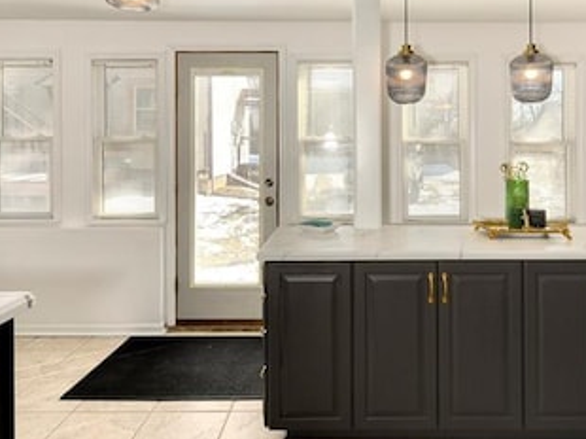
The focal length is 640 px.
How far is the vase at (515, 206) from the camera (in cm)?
345.3
